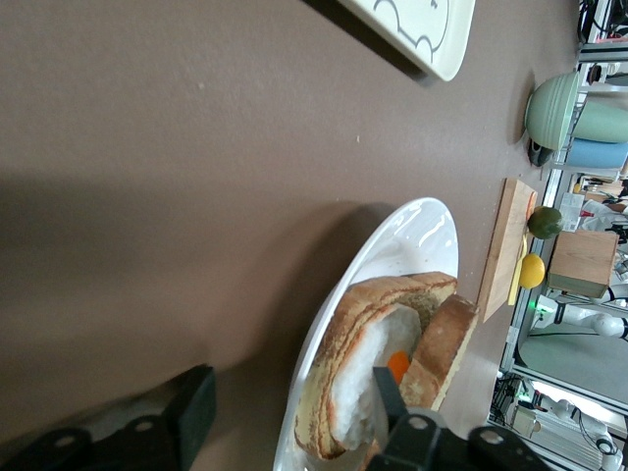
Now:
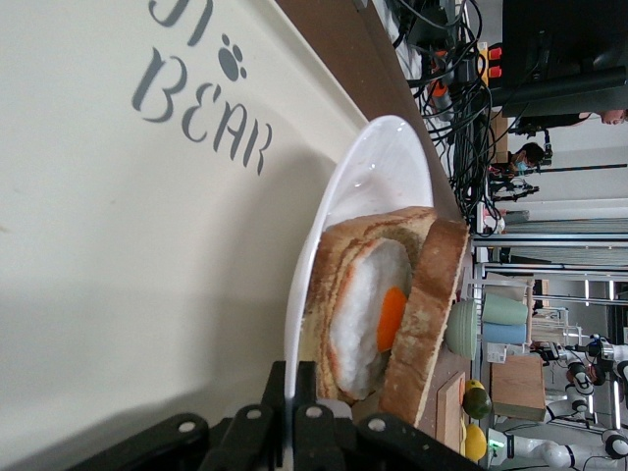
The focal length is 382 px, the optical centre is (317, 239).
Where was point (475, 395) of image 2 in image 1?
[545, 214]
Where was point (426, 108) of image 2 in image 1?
out of view
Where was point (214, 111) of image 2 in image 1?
out of view
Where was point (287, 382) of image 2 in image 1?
moved
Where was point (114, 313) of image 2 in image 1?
out of view
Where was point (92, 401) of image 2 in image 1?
out of view
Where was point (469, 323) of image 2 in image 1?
[565, 97]
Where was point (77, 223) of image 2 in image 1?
out of view
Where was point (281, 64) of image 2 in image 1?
out of view
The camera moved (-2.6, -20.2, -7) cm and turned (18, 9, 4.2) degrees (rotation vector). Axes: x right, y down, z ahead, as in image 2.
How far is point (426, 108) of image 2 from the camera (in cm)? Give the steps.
Match in image 1: out of view, so can't triangulate
Estimated depth ~ 60.9 cm
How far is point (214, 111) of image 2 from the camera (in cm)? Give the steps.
Match in image 1: out of view, so can't triangulate
Estimated depth ~ 16.6 cm
